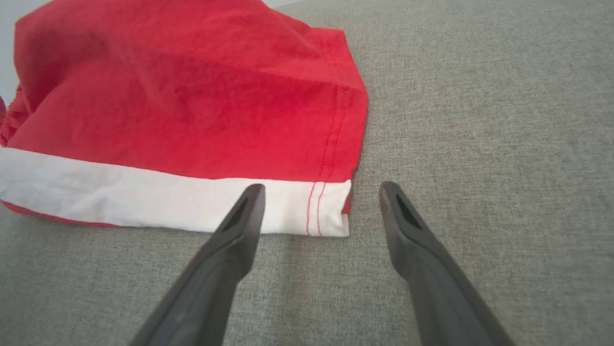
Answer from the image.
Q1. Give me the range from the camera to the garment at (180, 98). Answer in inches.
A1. It's roughly 7.0 inches from the lens.

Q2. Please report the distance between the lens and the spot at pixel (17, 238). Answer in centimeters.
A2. 20.7 centimeters or so.

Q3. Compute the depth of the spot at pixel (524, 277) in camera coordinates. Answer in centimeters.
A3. It's 9.2 centimeters away.

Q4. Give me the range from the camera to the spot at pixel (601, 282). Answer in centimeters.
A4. Around 8.3 centimeters.

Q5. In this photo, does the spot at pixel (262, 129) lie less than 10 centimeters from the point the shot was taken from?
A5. No

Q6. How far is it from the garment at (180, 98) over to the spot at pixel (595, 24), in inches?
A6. 9.8 inches

